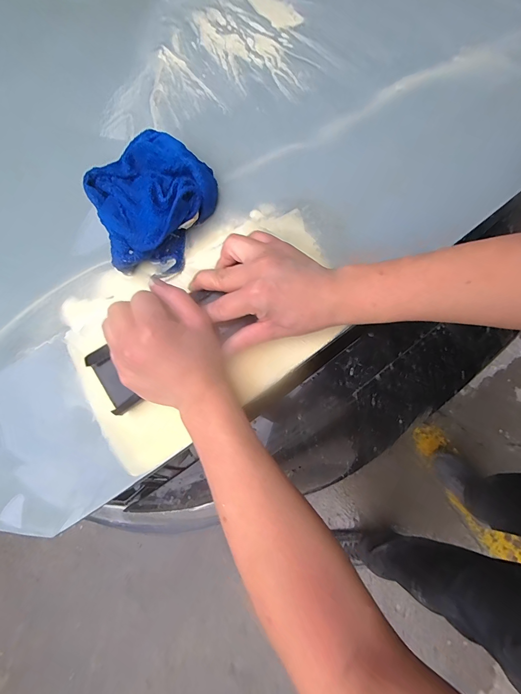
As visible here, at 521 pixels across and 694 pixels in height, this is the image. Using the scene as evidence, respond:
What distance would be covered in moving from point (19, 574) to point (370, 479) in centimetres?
134.5

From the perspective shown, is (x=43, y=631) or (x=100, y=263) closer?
(x=100, y=263)

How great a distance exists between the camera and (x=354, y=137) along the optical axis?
0.407 m

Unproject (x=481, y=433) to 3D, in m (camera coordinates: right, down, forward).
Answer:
(0.810, 0.318, 1.216)

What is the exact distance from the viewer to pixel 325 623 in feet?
0.695

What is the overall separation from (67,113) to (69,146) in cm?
4.9

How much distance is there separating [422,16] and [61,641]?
6.230 feet

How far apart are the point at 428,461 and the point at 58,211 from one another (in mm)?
1275

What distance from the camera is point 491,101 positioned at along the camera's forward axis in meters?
0.409

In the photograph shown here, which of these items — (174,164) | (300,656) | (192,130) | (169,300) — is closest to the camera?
(300,656)

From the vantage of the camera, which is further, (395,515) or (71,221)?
(395,515)

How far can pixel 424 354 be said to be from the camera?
18.88 inches

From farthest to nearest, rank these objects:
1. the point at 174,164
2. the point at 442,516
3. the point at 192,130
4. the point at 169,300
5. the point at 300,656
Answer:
the point at 442,516 > the point at 192,130 > the point at 174,164 > the point at 169,300 > the point at 300,656

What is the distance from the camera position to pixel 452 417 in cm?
123.8

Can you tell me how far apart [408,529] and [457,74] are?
122.4 cm

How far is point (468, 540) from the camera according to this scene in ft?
3.600

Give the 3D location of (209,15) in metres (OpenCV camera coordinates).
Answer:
(-0.070, -0.456, 0.456)

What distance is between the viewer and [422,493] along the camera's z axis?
3.785 feet

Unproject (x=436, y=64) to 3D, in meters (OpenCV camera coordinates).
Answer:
(0.223, -0.359, 0.420)

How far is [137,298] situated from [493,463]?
1.352 meters

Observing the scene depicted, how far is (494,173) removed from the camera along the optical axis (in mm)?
403

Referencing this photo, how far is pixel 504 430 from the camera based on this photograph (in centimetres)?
121.7
